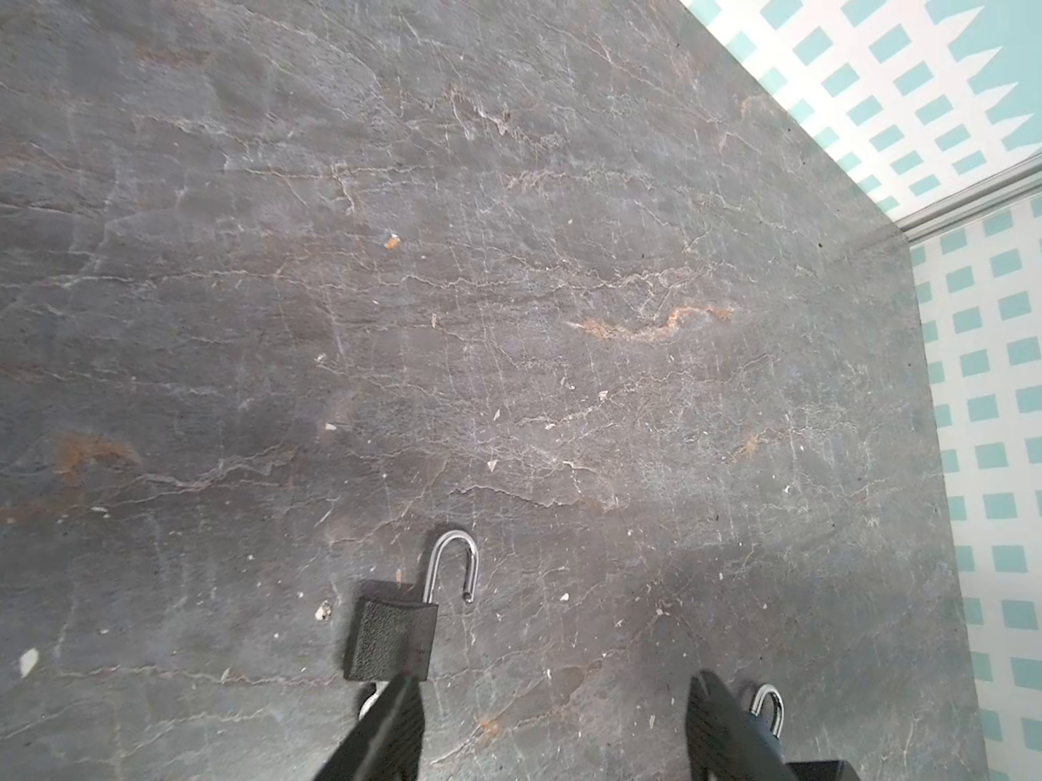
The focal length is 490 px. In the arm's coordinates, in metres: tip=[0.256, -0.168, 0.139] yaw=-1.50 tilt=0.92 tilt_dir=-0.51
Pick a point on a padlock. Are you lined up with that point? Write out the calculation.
Padlock: at (390, 640)
Spot straight below the gripper: (362, 635)
Gap right in the image: about 0.011 m
Gap up in the image: about -0.002 m
Image right, in the arm's axes = (cos(yaw), sin(yaw)) = (cos(-1.50), sin(-1.50)) = (0.071, -0.997)
Image up, in the arm's axes = (-sin(yaw), cos(yaw)) = (0.997, 0.071)
Move = gap right * image right + gap up * image up = 0.011 * (0.071, -0.997) + (-0.002) * (0.997, 0.071) = (-0.001, -0.011) m
Target = tip + move = (0.256, -0.168) + (-0.001, -0.011) = (0.255, -0.179) m
Distance to move = sqrt((-0.001)^2 + (-0.011)^2) = 0.011 m
Lined up (within 0.02 m)? 0.011 < 0.02, so yes
